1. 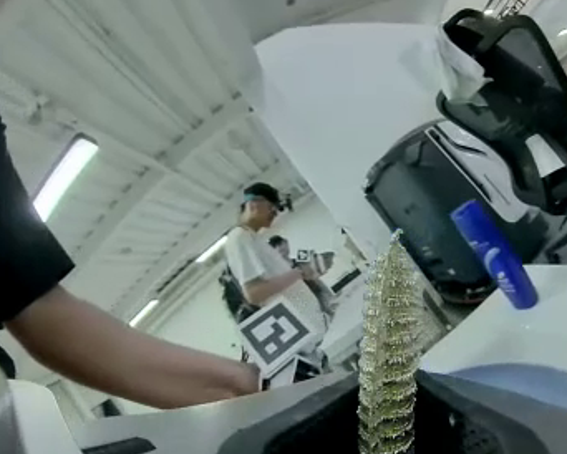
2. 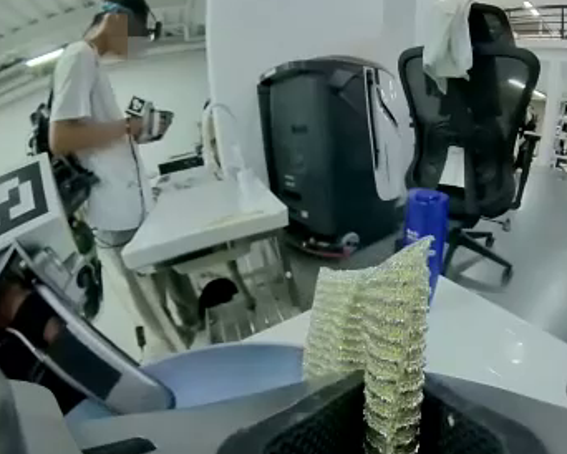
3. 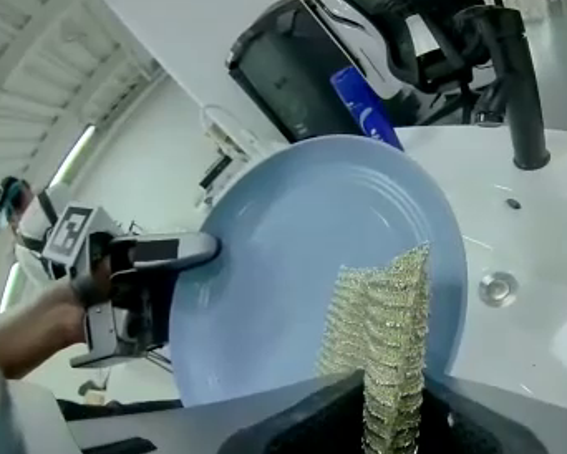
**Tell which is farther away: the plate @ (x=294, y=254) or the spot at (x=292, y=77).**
the spot at (x=292, y=77)

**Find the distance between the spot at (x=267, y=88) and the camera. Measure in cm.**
146.5 cm

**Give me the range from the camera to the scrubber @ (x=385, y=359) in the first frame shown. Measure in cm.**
7.1 cm

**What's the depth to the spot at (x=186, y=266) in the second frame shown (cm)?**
77.3 cm

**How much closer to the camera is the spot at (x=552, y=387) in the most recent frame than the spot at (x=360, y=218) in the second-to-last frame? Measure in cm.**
125.3 cm

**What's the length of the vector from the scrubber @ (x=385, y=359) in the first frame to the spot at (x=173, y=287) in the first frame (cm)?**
457.0 cm

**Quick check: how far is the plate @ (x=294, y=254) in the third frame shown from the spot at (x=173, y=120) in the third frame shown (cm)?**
393.0 cm

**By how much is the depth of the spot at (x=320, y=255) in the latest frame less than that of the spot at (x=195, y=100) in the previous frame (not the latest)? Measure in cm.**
316.8 cm

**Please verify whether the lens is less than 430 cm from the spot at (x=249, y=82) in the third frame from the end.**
yep

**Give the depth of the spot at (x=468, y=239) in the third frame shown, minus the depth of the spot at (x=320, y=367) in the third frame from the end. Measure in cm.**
8.6 cm

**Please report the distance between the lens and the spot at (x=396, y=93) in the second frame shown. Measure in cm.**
135.1 cm

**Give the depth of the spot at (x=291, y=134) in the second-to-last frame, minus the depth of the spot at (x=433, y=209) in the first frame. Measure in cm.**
19.3 cm

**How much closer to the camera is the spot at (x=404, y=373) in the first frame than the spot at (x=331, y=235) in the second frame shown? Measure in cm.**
128.8 cm

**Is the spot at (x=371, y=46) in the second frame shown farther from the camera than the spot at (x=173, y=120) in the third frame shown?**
nope

